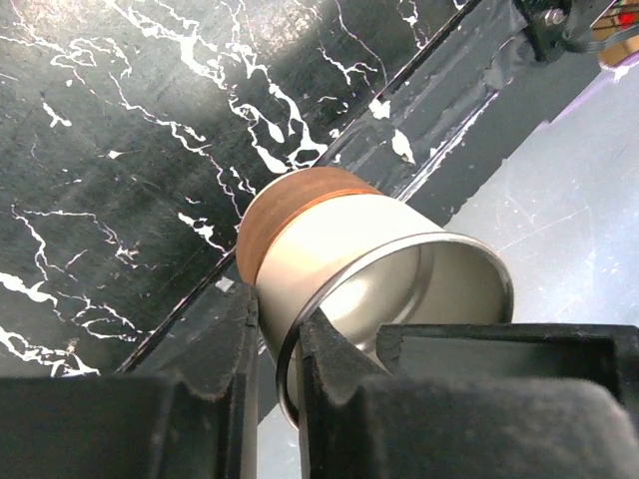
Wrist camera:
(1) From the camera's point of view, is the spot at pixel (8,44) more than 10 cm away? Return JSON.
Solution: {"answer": true}
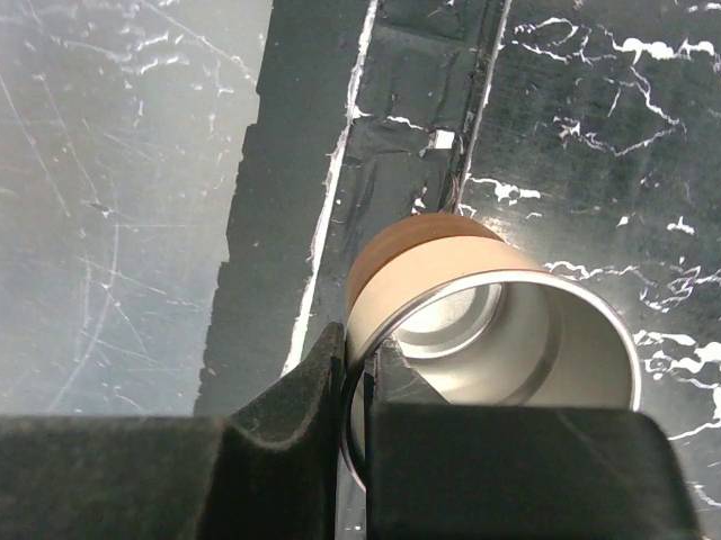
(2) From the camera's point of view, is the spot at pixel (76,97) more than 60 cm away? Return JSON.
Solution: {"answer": false}
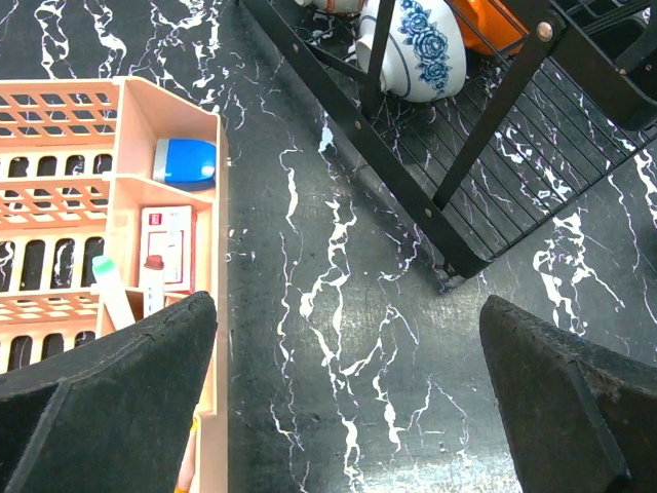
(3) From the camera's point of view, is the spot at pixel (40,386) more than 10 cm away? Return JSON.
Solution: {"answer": false}
